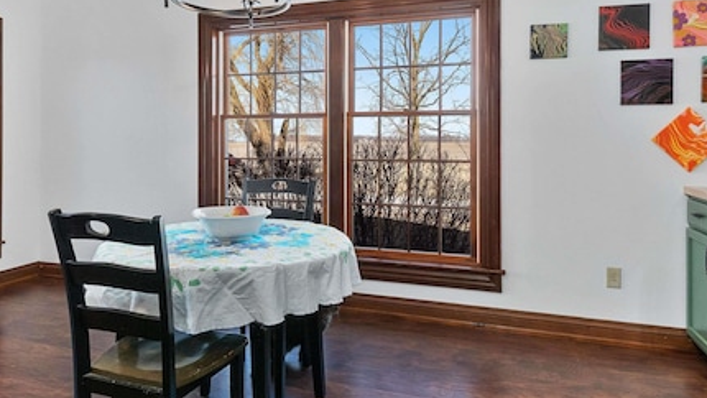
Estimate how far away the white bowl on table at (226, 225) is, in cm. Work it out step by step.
Endpoints: (193, 216), (270, 213)
Actual size ≈ 33.7 cm
Size in the image = √((270 - 193)² + (216 - 213)²) = 77 px
Focal length ≈ 550 px
Distance from the camera = focal length × actual size / size in the image = 550 × 33.7 / 77 = 240.7 cm
